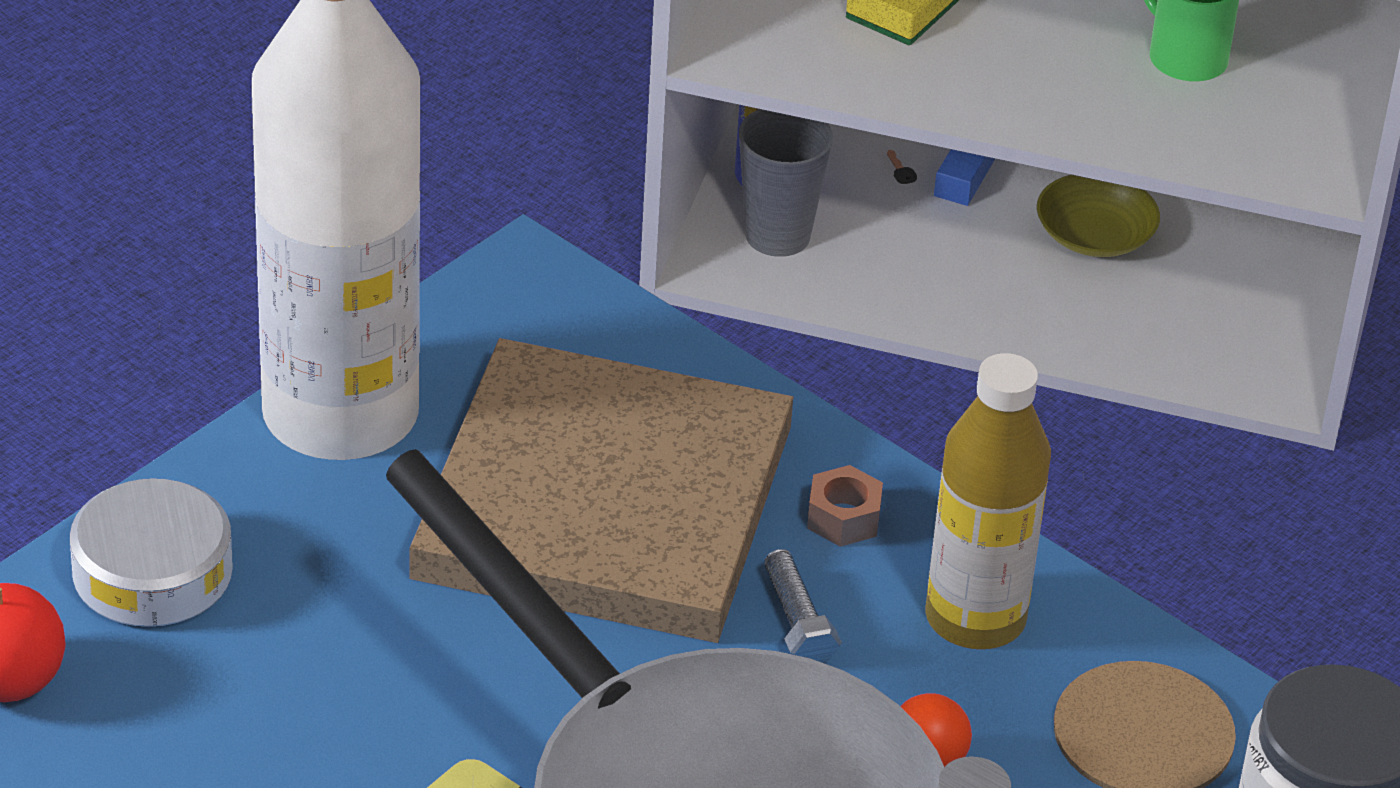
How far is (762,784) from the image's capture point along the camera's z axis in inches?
81.74

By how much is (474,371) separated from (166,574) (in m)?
0.26

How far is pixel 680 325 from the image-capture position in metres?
2.37

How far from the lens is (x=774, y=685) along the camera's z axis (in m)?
2.03

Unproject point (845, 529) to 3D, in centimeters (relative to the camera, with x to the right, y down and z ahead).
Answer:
(7.9, 7.4, 223.2)

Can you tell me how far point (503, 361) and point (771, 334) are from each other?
1243mm

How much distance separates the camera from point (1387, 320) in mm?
3585

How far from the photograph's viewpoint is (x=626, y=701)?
79.25 inches

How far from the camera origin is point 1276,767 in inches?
76.43

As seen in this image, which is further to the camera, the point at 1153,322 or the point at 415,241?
the point at 1153,322

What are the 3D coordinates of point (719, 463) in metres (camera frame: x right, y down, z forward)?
(0.011, 0.038, 2.248)

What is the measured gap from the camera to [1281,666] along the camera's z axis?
326.6 centimetres

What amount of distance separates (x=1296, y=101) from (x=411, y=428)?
4.327 feet

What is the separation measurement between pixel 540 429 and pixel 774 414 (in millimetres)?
131

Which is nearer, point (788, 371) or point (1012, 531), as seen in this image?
point (1012, 531)

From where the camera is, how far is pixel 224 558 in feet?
7.12

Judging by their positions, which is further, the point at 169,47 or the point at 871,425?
the point at 169,47
